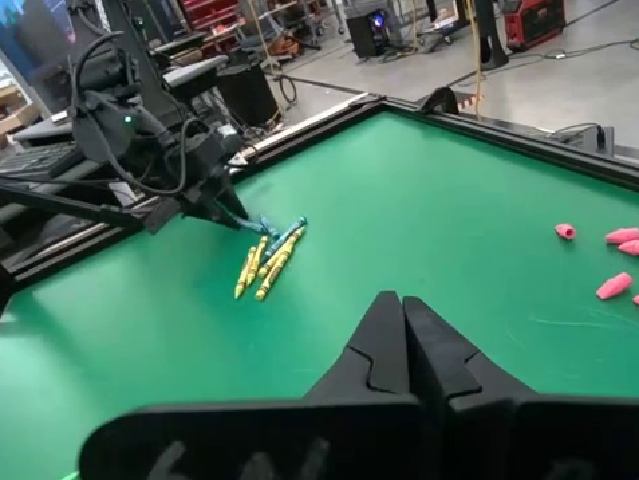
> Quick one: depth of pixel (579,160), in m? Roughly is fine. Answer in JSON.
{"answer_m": 0.46}
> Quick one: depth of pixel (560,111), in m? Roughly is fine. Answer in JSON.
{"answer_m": 2.49}
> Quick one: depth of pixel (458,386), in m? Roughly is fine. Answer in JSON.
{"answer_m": 0.06}
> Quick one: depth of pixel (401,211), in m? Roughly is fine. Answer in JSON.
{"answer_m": 0.54}
